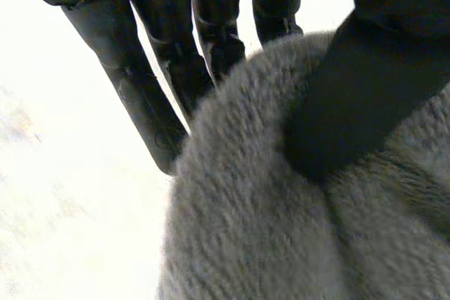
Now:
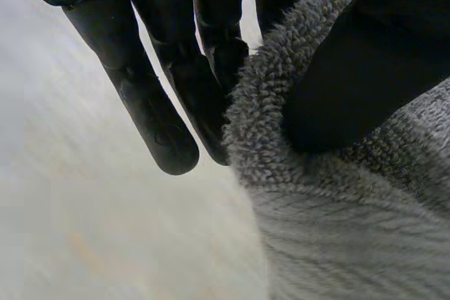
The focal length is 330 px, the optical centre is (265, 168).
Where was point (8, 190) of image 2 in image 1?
out of view
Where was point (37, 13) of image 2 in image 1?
out of view
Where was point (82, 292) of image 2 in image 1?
out of view
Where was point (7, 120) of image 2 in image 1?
out of view
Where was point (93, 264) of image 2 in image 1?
out of view
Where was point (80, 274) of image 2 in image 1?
out of view
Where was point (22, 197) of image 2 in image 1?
out of view
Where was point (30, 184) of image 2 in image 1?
out of view
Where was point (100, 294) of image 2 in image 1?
out of view
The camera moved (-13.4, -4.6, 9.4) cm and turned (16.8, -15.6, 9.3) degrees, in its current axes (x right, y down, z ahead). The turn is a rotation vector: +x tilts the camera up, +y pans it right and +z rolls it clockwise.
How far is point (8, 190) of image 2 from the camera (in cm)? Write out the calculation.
Same point in image 1: out of view, so can't triangulate
Depth: about 50.4 cm
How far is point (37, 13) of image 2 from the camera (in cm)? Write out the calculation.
Same point in image 1: out of view, so can't triangulate
Depth: about 60.8 cm
